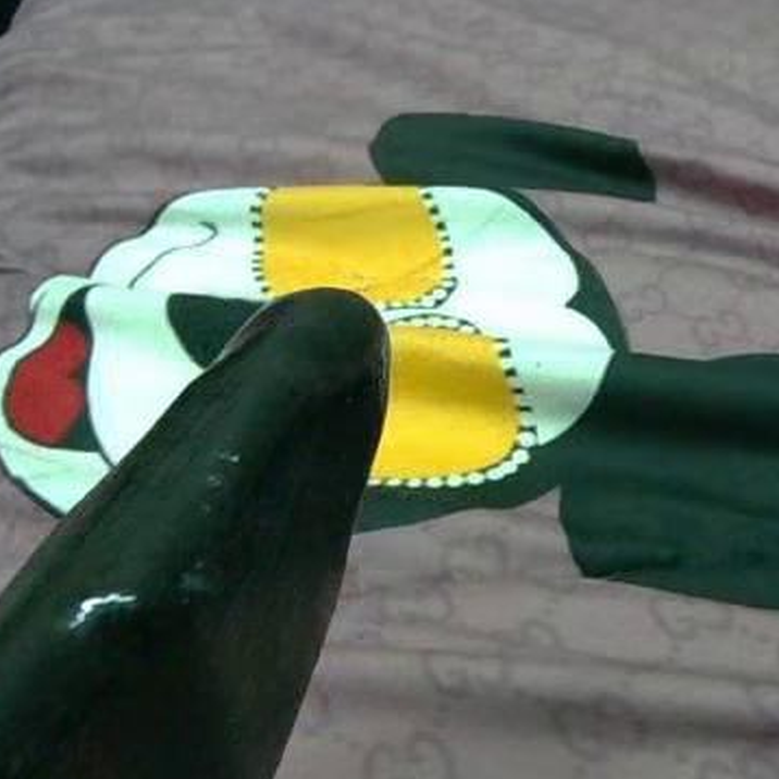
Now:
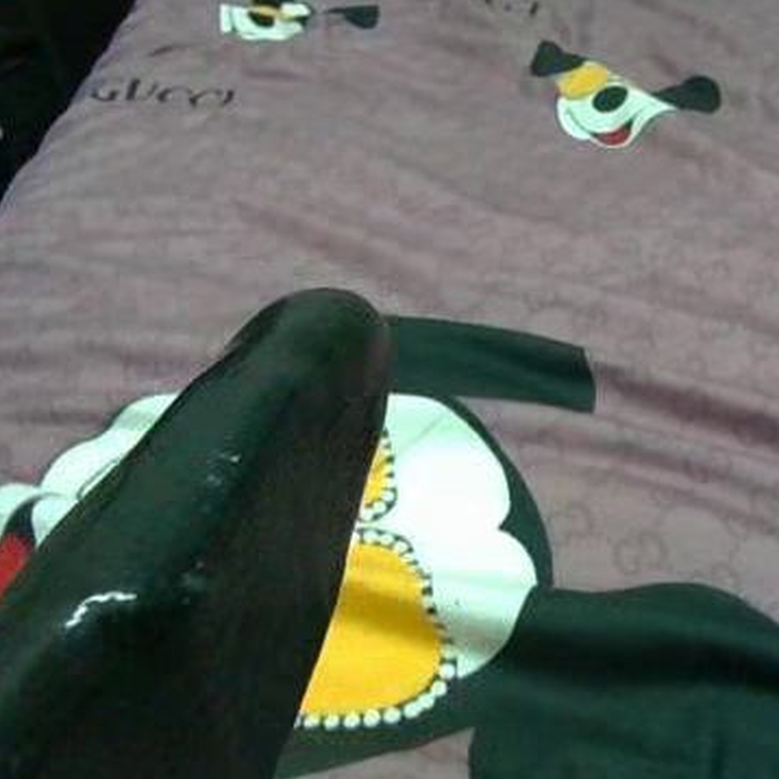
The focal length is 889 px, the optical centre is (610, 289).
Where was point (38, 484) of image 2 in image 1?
[87, 276]
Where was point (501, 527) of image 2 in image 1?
[569, 305]
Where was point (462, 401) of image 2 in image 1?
[521, 192]
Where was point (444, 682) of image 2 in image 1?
[526, 449]
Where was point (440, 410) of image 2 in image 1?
[499, 201]
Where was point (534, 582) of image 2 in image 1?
[612, 351]
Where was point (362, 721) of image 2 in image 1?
[445, 483]
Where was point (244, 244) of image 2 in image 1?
[274, 55]
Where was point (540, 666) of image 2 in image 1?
[626, 430]
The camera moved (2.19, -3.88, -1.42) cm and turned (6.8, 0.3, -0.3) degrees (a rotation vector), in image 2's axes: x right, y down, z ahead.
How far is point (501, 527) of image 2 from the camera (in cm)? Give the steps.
Same point in image 1: (569, 305)
Lens distortion: small
With the camera's turn undone = (569, 305) rotated by (-6.8, -0.3, 0.3) degrees = (564, 411)
Shift in y = 411 − 527 = -116 px
Pixels from centre = 411 − 289 = 122 px
Depth = (focal length × move down − pixels from centre × move ahead) ÷ shift = (889 × (-3.88) − 122 × (-1.42)) ÷ (-116) = (-3449.32 − (-173.24)) ÷ (-116) = -3276.08 ÷ (-116) = 28.2 cm
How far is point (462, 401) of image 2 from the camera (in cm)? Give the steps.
Same point in image 1: (521, 192)
Lens distortion: small
With the camera's turn undone = (521, 192) rotated by (-6.8, -0.3, 0.3) degrees = (517, 297)
Shift in y = 297 − 401 = -104 px
Pixels from centre = 297 − 289 = 8 px
Depth = (focal length × move down − pixels from centre × move ahead) ÷ shift = (889 × (-3.88) − 8 × (-1.42)) ÷ (-104) = (-3449.32 − (-11.36)) ÷ (-104) = -3437.96 ÷ (-104) = 33.1 cm
